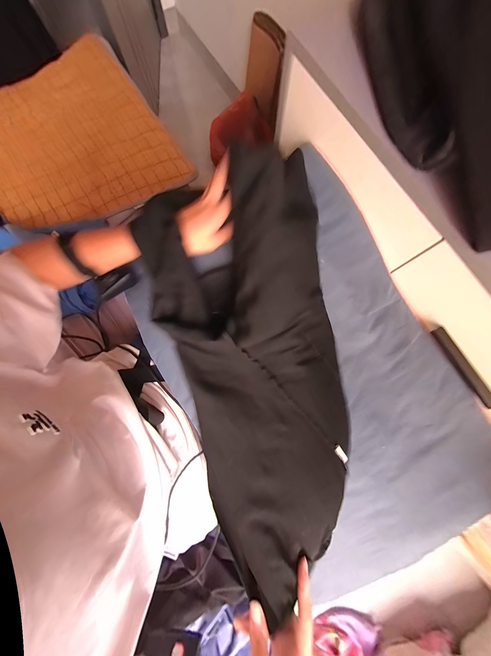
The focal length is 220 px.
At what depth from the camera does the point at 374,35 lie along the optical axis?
1.000 feet

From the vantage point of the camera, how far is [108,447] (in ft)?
0.97

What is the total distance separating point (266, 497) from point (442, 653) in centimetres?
47.9

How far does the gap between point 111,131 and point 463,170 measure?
817 millimetres

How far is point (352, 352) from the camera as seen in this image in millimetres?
360

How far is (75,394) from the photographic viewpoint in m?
0.33

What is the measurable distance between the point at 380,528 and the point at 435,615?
0.31 m

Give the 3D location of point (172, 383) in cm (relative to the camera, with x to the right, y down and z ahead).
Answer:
(-12.1, 9.2, 35.9)

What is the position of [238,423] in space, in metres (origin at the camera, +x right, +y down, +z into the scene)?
(-0.009, 0.127, 0.286)

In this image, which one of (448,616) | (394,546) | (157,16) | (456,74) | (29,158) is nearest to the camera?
(456,74)

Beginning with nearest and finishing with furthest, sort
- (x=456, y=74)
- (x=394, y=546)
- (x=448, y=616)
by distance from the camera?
(x=456, y=74)
(x=394, y=546)
(x=448, y=616)

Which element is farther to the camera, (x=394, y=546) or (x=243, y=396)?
(x=394, y=546)

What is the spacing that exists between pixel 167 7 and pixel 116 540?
243.1cm

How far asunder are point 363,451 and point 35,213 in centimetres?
90.1

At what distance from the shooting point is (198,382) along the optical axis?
0.31 metres

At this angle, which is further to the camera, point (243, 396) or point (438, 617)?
point (438, 617)

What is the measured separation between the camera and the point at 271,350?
0.967ft

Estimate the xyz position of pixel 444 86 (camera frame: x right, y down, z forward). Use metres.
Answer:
(0.219, -0.265, 0.236)

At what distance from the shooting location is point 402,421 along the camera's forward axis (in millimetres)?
343

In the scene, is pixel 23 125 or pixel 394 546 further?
pixel 23 125

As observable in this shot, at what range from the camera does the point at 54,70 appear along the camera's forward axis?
0.66 metres

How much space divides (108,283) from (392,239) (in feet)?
1.74

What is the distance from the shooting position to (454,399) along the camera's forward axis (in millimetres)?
351
